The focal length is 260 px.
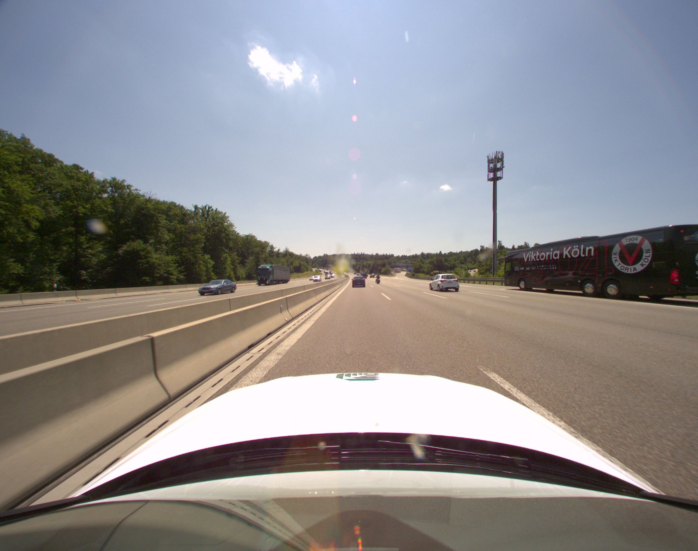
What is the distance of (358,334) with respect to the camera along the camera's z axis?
6972 millimetres

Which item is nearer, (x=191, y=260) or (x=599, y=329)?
(x=599, y=329)

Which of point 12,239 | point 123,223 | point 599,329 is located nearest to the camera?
point 599,329

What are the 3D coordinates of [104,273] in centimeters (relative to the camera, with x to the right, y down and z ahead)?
(-4762, -7, 4988)

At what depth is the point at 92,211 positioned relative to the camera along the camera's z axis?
50005 millimetres

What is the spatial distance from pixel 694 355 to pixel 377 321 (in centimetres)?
680

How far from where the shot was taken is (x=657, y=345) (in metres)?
5.28

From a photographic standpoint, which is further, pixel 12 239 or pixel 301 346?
pixel 12 239

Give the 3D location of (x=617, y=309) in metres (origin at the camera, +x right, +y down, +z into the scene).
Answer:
(10.57, 1.39, 10.46)

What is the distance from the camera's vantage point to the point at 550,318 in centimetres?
878

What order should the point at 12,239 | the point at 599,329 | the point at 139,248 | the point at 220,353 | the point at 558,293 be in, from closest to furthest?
the point at 220,353 → the point at 599,329 → the point at 558,293 → the point at 12,239 → the point at 139,248

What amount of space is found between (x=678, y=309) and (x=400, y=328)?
1141 cm

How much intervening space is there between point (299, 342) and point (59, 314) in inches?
644

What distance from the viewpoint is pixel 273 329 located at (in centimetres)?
718

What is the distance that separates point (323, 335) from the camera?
6.93m

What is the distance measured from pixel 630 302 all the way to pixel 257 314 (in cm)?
1677

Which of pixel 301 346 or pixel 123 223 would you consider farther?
pixel 123 223

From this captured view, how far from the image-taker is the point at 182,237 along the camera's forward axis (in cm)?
6716

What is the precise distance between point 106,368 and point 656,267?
18.7m

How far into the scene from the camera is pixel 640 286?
12.4 metres

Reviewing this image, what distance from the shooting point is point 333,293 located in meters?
23.8

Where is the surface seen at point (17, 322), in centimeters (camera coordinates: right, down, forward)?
(-1432, 205, 1113)

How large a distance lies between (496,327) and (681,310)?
830 cm
